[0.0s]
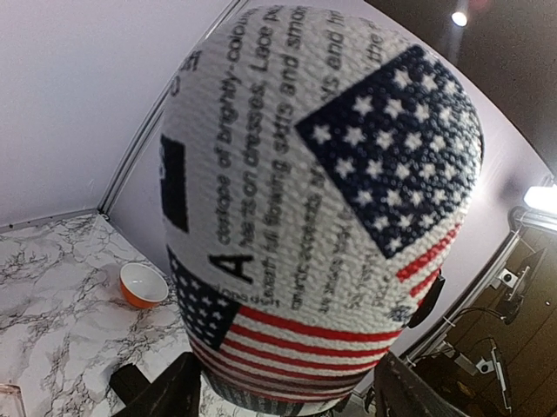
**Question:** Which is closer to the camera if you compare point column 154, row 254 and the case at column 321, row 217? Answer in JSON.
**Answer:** {"answer": "case at column 321, row 217"}

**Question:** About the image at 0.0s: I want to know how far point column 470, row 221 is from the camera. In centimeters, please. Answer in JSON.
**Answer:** {"answer_cm": 68.6}

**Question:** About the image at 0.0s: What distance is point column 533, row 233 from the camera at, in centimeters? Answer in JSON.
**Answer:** {"answer_cm": 64.1}

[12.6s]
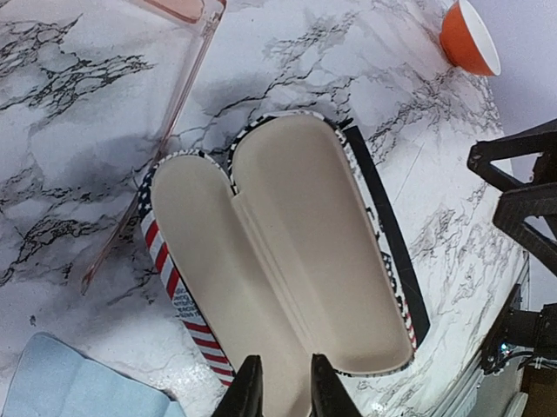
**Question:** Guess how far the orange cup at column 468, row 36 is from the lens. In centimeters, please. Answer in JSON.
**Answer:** {"answer_cm": 25.9}

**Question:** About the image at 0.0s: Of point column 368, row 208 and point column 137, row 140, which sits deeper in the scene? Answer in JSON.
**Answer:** {"answer": "point column 137, row 140"}

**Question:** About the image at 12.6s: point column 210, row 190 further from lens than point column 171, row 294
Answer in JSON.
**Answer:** {"answer": true}

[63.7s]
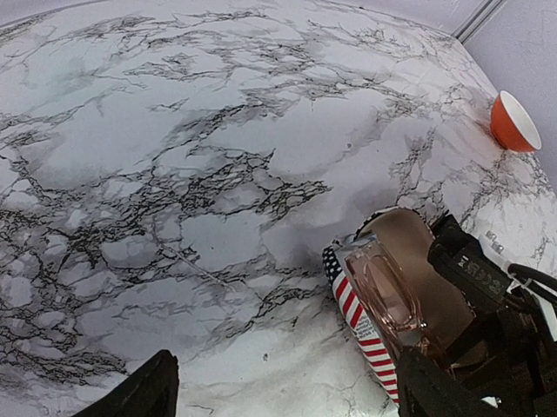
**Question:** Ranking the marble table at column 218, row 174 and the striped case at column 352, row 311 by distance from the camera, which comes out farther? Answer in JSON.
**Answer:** {"answer": "marble table"}

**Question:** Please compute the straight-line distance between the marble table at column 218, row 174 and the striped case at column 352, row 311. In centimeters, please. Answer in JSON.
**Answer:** {"answer_cm": 13.9}

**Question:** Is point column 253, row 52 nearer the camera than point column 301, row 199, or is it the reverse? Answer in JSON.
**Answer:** {"answer": "point column 301, row 199"}

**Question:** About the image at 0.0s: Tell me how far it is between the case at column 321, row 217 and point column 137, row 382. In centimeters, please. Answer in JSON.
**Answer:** {"answer_cm": 48.0}

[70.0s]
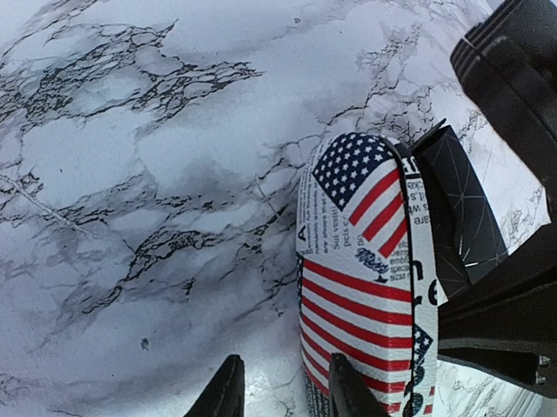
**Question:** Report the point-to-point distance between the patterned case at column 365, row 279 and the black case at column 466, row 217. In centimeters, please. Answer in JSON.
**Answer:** {"answer_cm": 10.2}

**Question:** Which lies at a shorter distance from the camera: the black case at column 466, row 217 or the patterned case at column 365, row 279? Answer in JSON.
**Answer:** {"answer": "patterned case"}

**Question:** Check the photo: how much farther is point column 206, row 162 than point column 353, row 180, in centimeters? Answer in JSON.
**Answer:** {"answer_cm": 2.8}

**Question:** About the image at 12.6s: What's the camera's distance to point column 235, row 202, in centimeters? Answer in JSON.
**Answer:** {"answer_cm": 13.9}

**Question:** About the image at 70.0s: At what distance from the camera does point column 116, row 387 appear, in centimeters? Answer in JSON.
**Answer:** {"answer_cm": 9.7}

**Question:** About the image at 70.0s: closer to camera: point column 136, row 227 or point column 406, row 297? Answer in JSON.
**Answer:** {"answer": "point column 406, row 297"}

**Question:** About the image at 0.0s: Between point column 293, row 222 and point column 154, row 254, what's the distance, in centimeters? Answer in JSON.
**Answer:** {"answer_cm": 86.1}

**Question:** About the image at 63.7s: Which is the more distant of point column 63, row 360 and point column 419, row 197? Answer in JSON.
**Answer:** {"answer": "point column 419, row 197"}

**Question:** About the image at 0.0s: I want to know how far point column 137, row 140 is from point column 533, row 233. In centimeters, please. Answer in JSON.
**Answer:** {"answer_cm": 118.8}

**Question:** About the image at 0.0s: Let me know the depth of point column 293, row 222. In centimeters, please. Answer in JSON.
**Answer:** {"answer_cm": 6.1}

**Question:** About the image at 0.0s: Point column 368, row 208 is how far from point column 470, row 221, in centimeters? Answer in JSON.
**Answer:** {"answer_cm": 79.3}

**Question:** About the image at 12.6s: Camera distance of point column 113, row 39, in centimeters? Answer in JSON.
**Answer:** {"answer_cm": 12.3}

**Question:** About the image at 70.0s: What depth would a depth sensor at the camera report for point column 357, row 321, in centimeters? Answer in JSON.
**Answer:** {"answer_cm": 9.3}

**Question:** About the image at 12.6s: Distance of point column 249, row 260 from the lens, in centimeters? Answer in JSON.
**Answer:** {"answer_cm": 13.9}

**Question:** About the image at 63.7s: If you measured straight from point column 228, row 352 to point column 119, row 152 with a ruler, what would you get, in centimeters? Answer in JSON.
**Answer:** {"answer_cm": 16.7}

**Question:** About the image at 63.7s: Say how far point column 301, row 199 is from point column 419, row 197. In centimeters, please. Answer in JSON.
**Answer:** {"answer_cm": 13.1}

